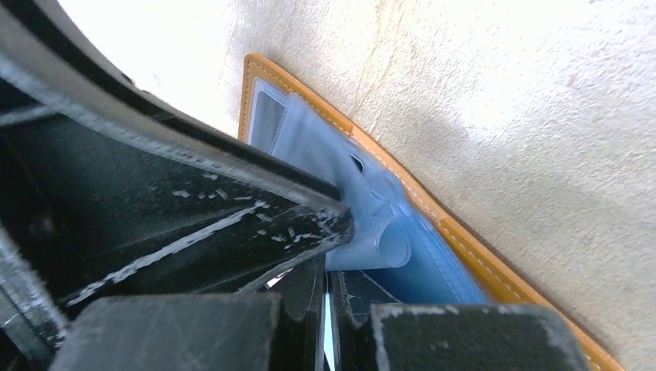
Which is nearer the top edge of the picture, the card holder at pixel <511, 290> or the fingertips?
the fingertips
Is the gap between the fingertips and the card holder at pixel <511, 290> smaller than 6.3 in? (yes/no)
yes
